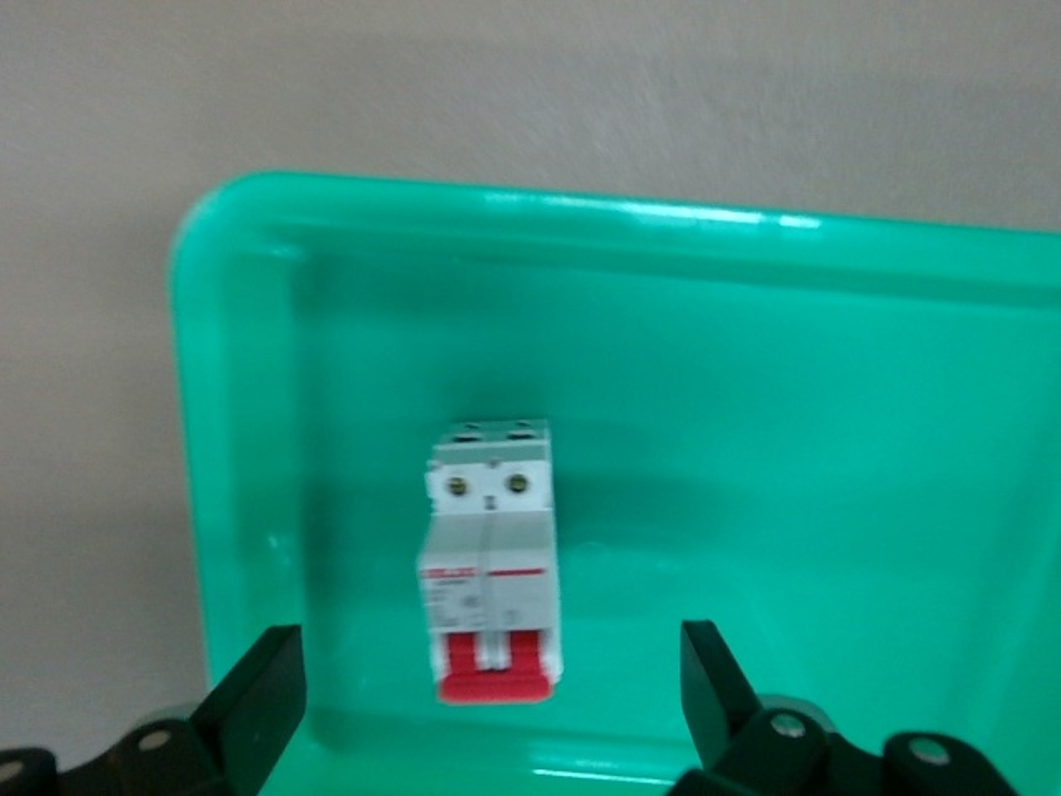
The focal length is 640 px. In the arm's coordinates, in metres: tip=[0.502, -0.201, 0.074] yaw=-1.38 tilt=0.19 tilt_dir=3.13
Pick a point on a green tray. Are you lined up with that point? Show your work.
Green tray: pixel (801, 410)
Spot straight below the gripper: (496, 600)
Gap right in the picture ≈ 0.103 m
Gap up in the picture ≈ 0.035 m
Picture right, in the arm's axes = (cos(yaw), sin(yaw)) = (cos(-1.38), sin(-1.38)) = (0.190, -0.982)
Picture up, in the arm's axes = (-sin(yaw), cos(yaw)) = (0.982, 0.190)
Move = gap right × picture right + gap up × picture up = 0.103 × (0.190, -0.982) + 0.035 × (0.982, 0.190) = (0.054, -0.094) m
New position = tip + move = (0.502, -0.201) + (0.054, -0.094) = (0.556, -0.295) m
Length of the move = √(0.054² + (-0.094)²) = 0.108 m
Lined up (within 0.02 m)? 0.108 ≥ 0.02, so no
